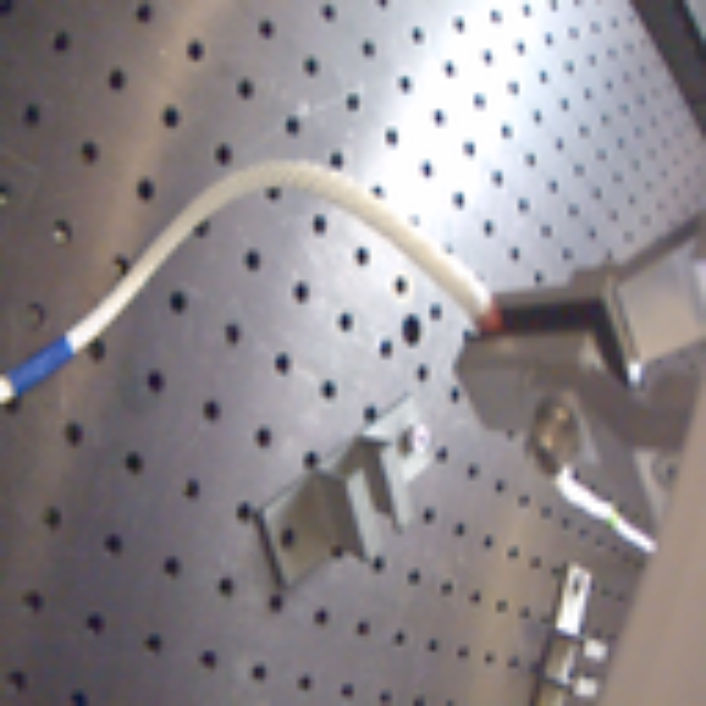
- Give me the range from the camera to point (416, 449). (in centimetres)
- 26.8 cm
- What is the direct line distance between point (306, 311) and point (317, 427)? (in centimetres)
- 3.7 cm
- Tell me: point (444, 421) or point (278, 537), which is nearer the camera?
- point (278, 537)
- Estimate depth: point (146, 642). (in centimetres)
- 21.1 cm
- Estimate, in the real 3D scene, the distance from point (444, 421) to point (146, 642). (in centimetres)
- 16.2 cm
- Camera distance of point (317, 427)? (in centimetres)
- 24.6 cm
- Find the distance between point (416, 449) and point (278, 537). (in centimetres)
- 7.4 cm
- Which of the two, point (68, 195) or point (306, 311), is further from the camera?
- point (306, 311)
